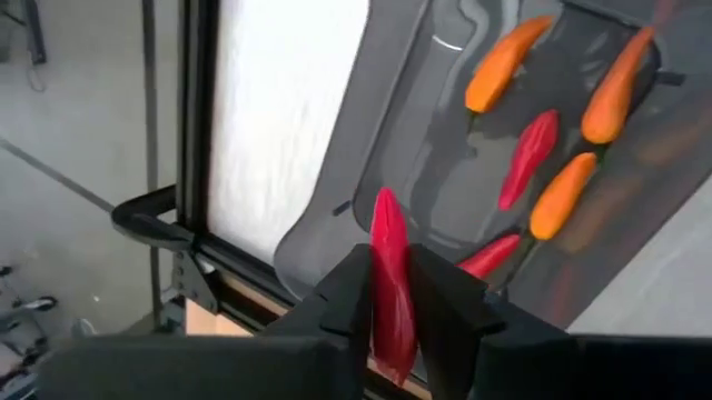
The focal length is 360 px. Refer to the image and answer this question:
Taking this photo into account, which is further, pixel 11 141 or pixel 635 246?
pixel 11 141

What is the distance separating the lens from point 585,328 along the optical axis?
226mm

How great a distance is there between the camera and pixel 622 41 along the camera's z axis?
17.0 cm

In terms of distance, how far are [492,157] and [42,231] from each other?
3.22 m

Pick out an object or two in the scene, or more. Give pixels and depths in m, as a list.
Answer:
- thin red pepper-like stick (388,283): 0.096 m

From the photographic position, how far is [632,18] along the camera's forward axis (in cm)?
16.6

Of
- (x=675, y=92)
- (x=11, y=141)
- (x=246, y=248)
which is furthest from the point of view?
(x=11, y=141)

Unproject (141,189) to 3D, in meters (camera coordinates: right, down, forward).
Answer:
(-1.105, -0.071, 1.821)

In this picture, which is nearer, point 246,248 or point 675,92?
point 675,92

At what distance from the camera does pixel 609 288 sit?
211 mm

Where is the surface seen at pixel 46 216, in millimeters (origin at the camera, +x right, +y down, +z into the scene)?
(-2083, 85, 2372)

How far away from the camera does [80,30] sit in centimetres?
159.8

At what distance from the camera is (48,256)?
2581 mm

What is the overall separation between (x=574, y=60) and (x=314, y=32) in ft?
0.50

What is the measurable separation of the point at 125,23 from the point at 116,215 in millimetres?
1540

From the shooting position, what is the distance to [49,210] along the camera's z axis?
2332mm

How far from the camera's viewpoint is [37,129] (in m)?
2.05

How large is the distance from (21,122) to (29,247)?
1.09 metres
